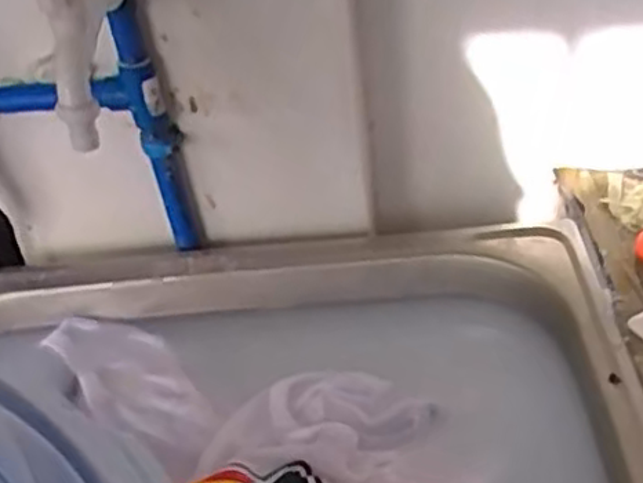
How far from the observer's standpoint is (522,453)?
25.24 inches

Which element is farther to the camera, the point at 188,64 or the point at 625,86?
the point at 625,86

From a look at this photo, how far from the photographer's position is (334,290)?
730mm

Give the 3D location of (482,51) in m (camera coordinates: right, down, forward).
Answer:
(0.148, -0.174, 0.775)

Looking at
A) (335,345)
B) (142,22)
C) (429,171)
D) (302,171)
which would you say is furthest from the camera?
(429,171)

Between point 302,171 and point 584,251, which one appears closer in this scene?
point 584,251

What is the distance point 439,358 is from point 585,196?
20.6 centimetres

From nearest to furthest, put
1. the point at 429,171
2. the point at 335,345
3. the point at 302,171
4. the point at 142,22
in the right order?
the point at 142,22, the point at 335,345, the point at 302,171, the point at 429,171

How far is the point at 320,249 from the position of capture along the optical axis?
735 millimetres

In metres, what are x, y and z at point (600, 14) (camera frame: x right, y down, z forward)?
(0.238, -0.194, 0.709)

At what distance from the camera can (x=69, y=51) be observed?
518mm

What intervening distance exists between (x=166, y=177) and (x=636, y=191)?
41.1 cm

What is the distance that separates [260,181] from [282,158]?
34mm

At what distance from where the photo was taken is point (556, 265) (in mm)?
678

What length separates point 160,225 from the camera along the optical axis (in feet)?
2.424

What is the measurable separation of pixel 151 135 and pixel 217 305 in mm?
152

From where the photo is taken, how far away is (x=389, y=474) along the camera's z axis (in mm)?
578

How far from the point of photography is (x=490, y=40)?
759mm

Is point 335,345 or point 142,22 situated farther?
point 335,345

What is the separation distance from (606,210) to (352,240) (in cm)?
22.8

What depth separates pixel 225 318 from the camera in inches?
29.02

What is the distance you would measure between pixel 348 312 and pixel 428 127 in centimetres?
22.1

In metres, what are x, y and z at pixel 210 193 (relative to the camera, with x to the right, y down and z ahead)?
(-0.092, -0.039, 0.737)
